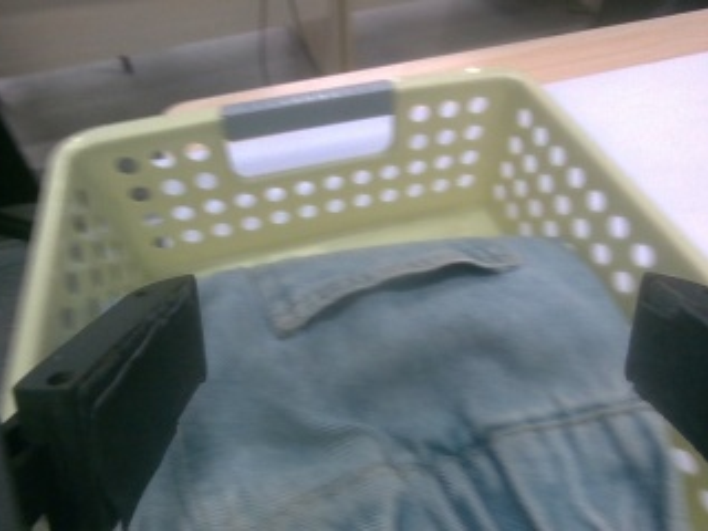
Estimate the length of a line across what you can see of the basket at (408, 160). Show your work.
Physical span ~ 21.2 cm
Edges: (31, 254), (629, 181)
Span in pixels = sqrt((629 - 31)**2 + (254 - 181)**2) = 602 px
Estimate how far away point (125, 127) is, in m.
0.20
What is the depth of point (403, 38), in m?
1.70
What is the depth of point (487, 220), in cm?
27.3
